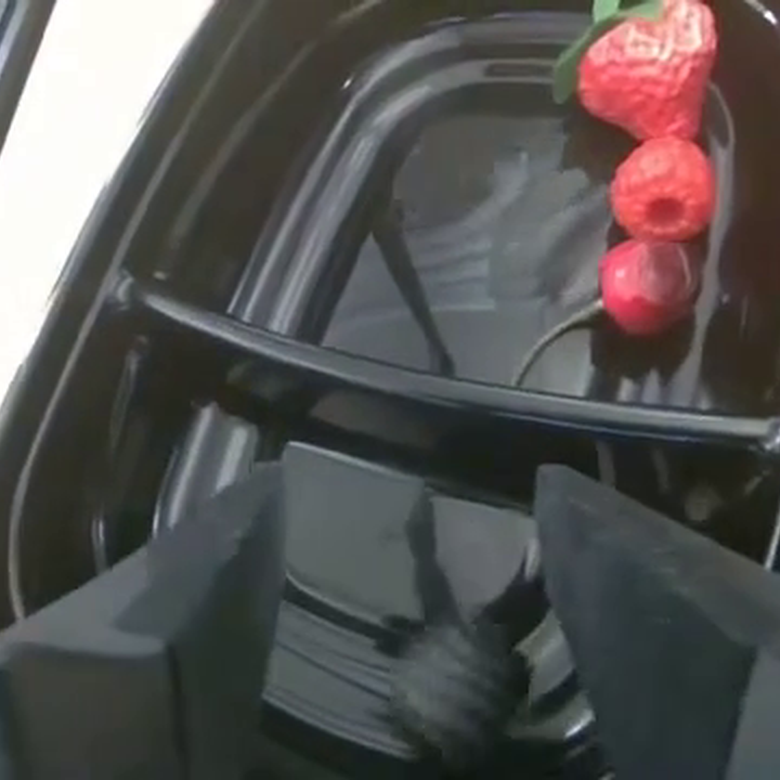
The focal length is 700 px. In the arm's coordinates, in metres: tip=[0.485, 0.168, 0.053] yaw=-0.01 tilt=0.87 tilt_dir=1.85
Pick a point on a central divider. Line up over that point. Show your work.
Central divider: at (443, 386)
Going straight down, the gripper lands at: (477, 574)
Gap right in the image ≈ 0.002 m
Gap up in the image ≈ 0.028 m
Image right, in the arm's axes = (cos(yaw), sin(yaw)) = (cos(-0.01), sin(-0.01)) = (1.000, -0.010)
Image up, in the arm's axes = (-sin(yaw), cos(yaw)) = (0.010, 1.000)
Move = gap right × image right + gap up × image up = 0.002 × (1.000, -0.010) + 0.028 × (0.010, 1.000) = (0.002, 0.028) m
Target = tip + move = (0.485, 0.168) + (0.002, 0.028) = (0.487, 0.196) m
Distance to move = √(0.002² + 0.028²) = 0.028 m
Lined up before the move (within 0.02 m)? 0.028 ≥ 0.02, so no
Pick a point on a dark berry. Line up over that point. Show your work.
Dark berry: at (453, 677)
Going straight down, the gripper lands at: (477, 574)
Gap right in the image ≈ -0.006 m
Gap up in the image ≈ -0.021 m
Image right, in the arm's axes = (cos(yaw), sin(yaw)) = (cos(-0.01), sin(-0.01)) = (1.000, -0.010)
Image up, in the arm's axes = (-sin(yaw), cos(yaw)) = (0.010, 1.000)
Move = gap right × image right + gap up × image up = -0.006 × (1.000, -0.010) + (-0.021) × (0.010, 1.000) = (-0.006, -0.021) m
Target = tip + move = (0.485, 0.168) + (-0.006, -0.021) = (0.479, 0.147) m
Distance to move = √((-0.006)² + (-0.021)²) = 0.022 m
Lined up before the move (within 0.02 m)? 0.022 ≥ 0.02, so no
